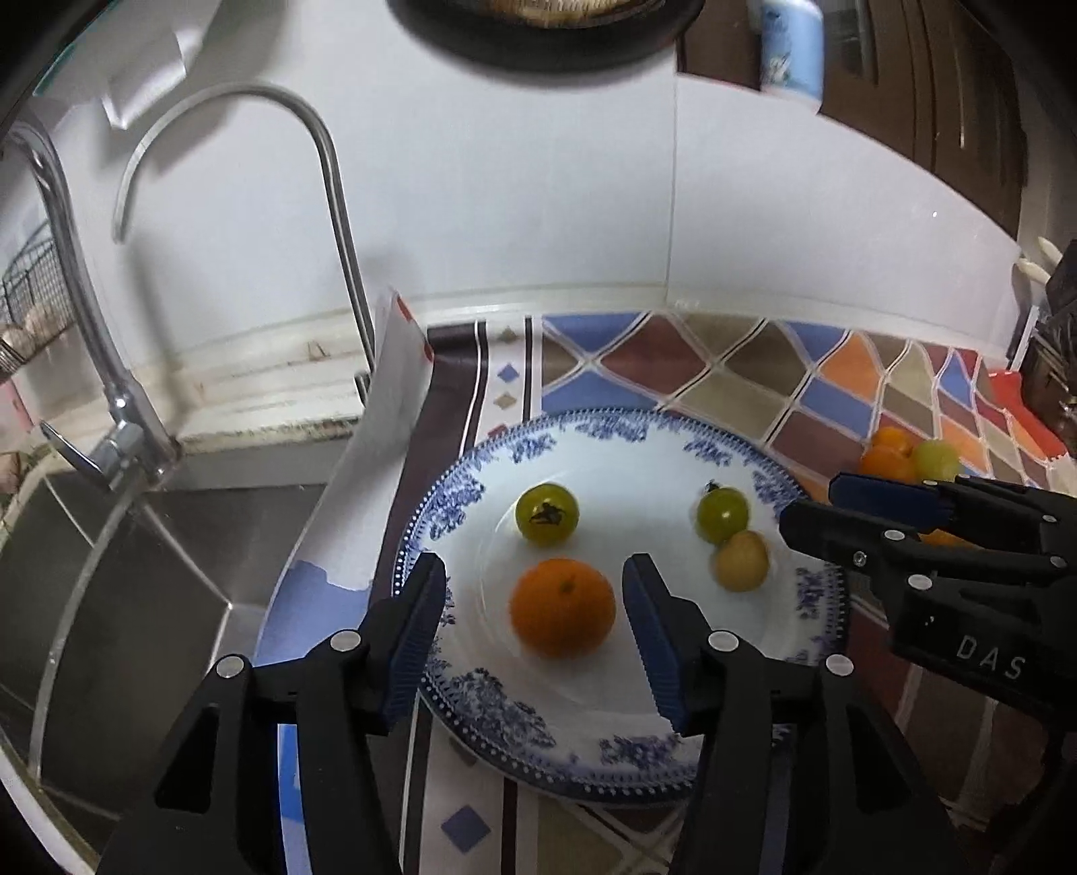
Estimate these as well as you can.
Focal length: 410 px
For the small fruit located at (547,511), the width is 0.03 meters.
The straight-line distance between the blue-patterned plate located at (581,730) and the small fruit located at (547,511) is 0.10 meters.
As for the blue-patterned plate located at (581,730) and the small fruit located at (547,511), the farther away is the small fruit.
